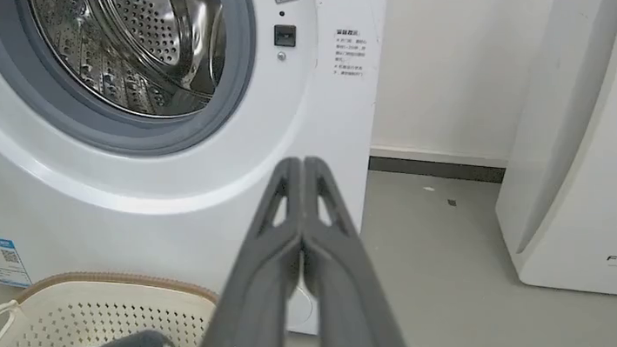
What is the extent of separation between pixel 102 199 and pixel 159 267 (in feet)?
0.422

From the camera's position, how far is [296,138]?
475 millimetres

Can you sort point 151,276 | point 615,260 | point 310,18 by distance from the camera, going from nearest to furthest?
point 310,18
point 151,276
point 615,260

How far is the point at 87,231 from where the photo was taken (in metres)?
0.605

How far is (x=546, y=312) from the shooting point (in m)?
0.745

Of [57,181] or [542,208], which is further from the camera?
[542,208]

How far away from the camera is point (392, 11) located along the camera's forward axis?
0.878 meters

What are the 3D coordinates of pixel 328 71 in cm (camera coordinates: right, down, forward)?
(2.0, -10.3, 42.6)

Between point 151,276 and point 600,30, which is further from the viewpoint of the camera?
point 151,276

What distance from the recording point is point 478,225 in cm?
93.0

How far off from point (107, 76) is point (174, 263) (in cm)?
37.8

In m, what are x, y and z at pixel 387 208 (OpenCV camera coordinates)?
(0.178, 0.077, 0.977)

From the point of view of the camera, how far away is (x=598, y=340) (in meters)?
0.699

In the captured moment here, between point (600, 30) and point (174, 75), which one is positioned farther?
point (174, 75)

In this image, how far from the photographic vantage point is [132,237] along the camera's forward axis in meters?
0.598

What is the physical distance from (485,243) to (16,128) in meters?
0.842

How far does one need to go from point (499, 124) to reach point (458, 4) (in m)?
0.289

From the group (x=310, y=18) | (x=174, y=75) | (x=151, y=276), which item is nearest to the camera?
(x=310, y=18)

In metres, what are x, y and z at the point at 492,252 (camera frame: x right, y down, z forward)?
(0.364, 0.155, 0.864)

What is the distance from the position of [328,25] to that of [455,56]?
59.6cm

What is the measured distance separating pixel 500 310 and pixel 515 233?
14.4cm

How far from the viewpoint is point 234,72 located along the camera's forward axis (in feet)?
1.499

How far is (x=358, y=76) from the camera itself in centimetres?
42.3
